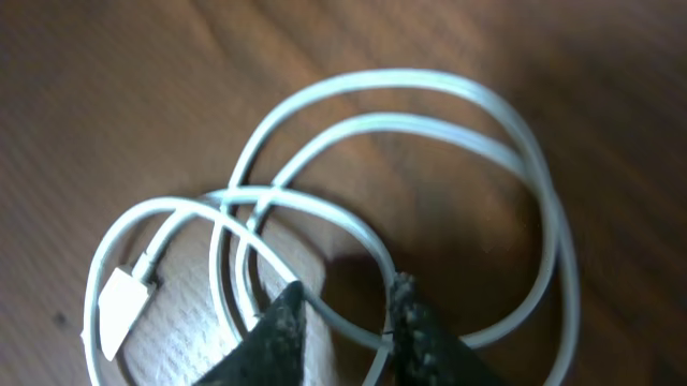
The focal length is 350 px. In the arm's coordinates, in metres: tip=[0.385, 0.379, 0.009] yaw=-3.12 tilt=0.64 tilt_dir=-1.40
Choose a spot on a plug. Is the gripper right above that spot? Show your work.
Plug: pixel (127, 294)
Where the gripper would land: (344, 312)
Error right in the image ≈ -0.073 m
Error up in the image ≈ 0.004 m
Image right, in the arm's axes = (cos(yaw), sin(yaw)) = (cos(-3.12), sin(-3.12)) = (-1.000, -0.022)
Image up, in the arm's axes = (-sin(yaw), cos(yaw)) = (0.022, -1.000)
Move = error right * image right + error up * image up = -0.073 * (-1.000, -0.022) + 0.004 * (0.022, -1.000) = (0.073, -0.002) m
Goal = tip + move = (0.385, 0.379) + (0.073, -0.002) = (0.458, 0.377) m
Distance to move = sqrt(0.073^2 + (-0.002)^2) = 0.073 m
Lined up (within 0.02 m)? 0.073 >= 0.02, so no
